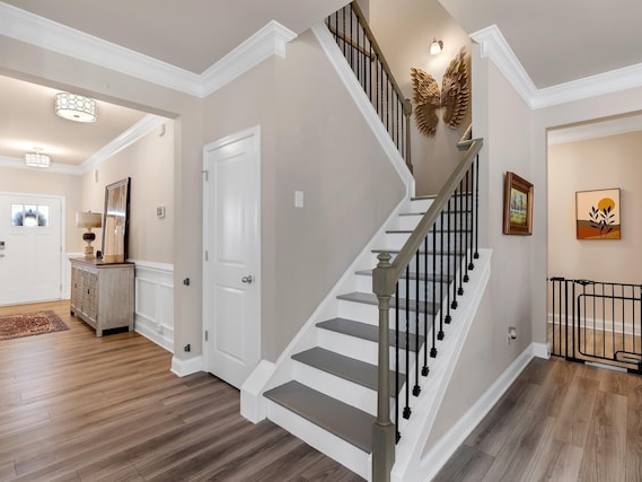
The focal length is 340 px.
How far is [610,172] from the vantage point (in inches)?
176

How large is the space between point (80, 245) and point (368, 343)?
23.9 feet

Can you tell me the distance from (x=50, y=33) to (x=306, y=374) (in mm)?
2923

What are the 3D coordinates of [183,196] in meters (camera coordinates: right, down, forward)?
(-1.24, -0.40, 3.13)

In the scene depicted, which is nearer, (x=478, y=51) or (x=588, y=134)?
(x=478, y=51)

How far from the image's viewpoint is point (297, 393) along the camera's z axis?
2341 mm

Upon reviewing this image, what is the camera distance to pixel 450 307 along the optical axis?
2.22m

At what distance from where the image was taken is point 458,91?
13.6ft

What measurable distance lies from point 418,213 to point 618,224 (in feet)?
9.94

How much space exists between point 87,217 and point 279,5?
4857 mm

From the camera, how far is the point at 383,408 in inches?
62.7

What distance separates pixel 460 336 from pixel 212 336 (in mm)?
2105

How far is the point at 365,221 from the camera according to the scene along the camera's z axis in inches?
126

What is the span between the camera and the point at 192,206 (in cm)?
318

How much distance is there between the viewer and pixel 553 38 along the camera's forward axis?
2.54 m

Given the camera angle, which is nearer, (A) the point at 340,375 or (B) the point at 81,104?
(A) the point at 340,375

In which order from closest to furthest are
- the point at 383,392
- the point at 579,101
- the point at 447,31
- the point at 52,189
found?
the point at 383,392 → the point at 579,101 → the point at 447,31 → the point at 52,189

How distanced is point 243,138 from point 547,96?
9.86 feet

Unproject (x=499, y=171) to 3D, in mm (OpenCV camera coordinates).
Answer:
(1427, -560, 2731)

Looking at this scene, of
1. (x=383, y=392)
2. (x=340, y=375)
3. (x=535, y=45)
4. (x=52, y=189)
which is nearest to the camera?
(x=383, y=392)

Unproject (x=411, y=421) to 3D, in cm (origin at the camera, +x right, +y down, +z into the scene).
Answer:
(46, 91, 173)

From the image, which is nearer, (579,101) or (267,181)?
(267,181)

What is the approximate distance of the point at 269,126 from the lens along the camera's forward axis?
249 cm
